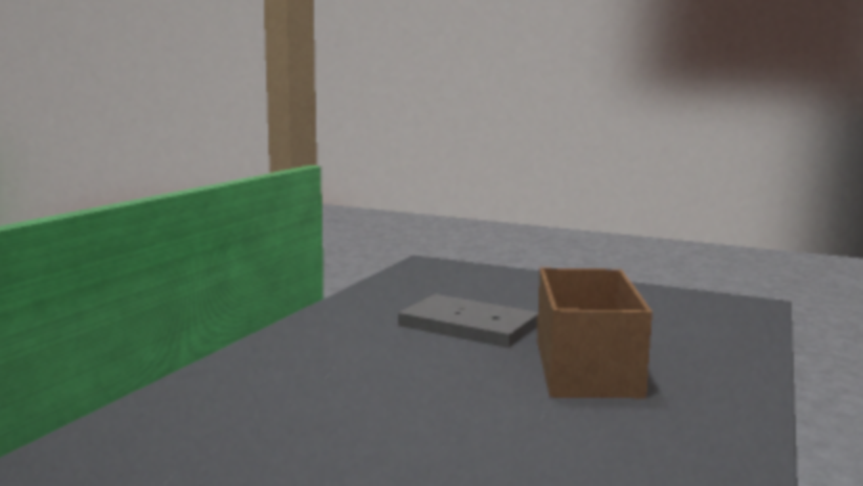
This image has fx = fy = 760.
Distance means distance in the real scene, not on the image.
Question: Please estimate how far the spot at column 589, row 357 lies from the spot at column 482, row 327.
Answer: 0.163 m.

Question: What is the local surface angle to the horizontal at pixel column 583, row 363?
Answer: 90 deg.

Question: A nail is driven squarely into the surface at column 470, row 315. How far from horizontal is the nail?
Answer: 89 deg.

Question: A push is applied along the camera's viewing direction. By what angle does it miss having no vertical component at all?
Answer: 13 deg.

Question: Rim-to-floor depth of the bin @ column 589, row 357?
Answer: 0.076 m.

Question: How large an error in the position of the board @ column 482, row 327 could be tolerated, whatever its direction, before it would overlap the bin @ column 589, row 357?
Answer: 0.016 m.

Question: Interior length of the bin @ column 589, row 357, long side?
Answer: 0.133 m.

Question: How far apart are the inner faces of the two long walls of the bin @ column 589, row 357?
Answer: 0.078 m.

